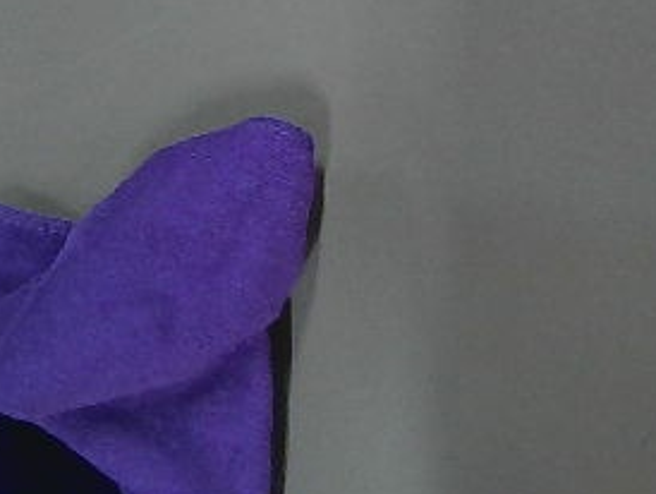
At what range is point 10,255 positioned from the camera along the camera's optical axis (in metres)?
0.389

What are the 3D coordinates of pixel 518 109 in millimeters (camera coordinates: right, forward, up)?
(58, 337, 42)

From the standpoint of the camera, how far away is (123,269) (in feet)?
1.063

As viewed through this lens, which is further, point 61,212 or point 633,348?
point 61,212

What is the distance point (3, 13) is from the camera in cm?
39.8

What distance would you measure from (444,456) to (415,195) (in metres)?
0.084

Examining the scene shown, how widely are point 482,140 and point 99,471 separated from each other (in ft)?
0.534

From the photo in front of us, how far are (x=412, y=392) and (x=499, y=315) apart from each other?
38 millimetres

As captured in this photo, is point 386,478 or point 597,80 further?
point 386,478

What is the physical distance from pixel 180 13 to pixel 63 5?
4.4 centimetres

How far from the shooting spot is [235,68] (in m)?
0.370

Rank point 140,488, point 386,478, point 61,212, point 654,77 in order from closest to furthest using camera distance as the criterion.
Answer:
point 654,77, point 140,488, point 386,478, point 61,212

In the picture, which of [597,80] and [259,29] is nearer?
[597,80]

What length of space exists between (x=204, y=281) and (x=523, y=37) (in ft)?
0.393

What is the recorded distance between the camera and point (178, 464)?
0.348m

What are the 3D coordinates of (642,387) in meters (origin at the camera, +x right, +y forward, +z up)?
(0.095, 0.333, -0.043)

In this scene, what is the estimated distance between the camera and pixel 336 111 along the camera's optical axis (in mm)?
359

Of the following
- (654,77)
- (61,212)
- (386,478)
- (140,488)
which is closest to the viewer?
(654,77)

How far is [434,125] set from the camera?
0.347 metres

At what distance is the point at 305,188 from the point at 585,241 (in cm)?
8.8

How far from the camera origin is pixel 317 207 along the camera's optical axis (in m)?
0.365

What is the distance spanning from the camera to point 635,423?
335 mm

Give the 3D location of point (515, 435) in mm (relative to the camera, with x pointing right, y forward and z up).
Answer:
(59, 349, -59)
